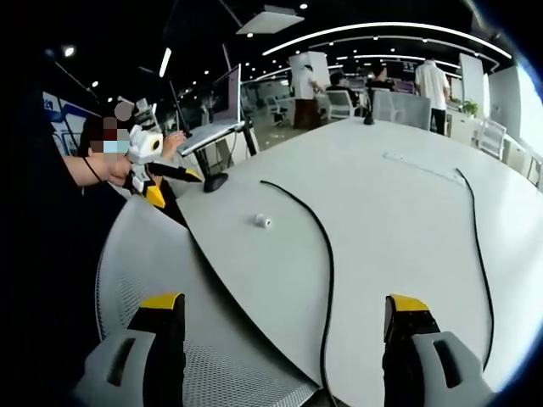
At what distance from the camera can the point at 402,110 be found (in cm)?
83.4

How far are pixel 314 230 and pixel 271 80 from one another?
5.501 meters

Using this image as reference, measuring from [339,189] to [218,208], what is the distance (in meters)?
0.306

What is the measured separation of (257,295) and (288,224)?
0.152 metres

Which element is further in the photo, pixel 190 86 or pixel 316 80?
pixel 190 86

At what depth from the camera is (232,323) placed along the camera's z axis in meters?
0.212

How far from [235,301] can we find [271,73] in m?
5.854

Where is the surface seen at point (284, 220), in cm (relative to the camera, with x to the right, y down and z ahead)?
(1.3, 2.1, 35.7)

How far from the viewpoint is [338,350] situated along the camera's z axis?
0.152m

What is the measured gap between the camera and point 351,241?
279 mm

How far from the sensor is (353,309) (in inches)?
7.47

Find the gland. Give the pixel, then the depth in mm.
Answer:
[264, 220], 358 mm

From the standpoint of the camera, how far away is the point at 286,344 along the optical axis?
17.3 cm

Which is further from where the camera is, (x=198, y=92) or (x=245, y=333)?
(x=198, y=92)

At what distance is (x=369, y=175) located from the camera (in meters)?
0.428

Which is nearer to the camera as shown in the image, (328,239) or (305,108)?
(328,239)

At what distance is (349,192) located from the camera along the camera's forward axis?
0.386m

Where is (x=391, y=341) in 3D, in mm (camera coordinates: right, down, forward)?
(57, 66, 59)
